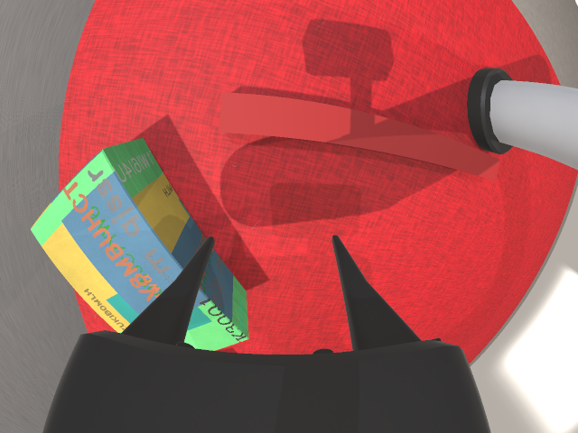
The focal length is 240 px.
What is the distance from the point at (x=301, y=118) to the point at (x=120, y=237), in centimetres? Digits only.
11.8
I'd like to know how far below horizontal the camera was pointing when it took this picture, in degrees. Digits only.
64
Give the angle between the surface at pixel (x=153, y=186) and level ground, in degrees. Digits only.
90
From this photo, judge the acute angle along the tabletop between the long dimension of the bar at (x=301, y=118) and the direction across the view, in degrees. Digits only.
7
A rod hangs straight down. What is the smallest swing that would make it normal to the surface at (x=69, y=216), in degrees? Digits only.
0
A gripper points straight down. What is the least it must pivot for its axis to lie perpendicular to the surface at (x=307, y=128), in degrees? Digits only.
0
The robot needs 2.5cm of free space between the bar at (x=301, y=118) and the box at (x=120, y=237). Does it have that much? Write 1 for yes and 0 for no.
1
